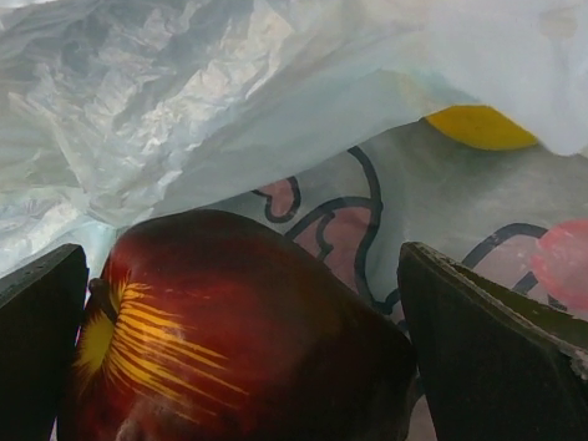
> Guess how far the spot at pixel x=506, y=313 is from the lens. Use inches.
The spot at pixel x=506, y=313 sits about 3.8 inches away.
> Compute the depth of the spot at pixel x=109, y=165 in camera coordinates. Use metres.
Estimated at 0.095 metres.
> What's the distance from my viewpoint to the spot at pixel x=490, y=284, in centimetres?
The camera is 11.4 centimetres from the spot at pixel x=490, y=284.
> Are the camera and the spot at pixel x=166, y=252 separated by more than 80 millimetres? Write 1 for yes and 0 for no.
1
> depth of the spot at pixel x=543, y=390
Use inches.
It's 3.2 inches away.
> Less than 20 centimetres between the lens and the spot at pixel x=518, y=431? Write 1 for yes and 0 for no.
1
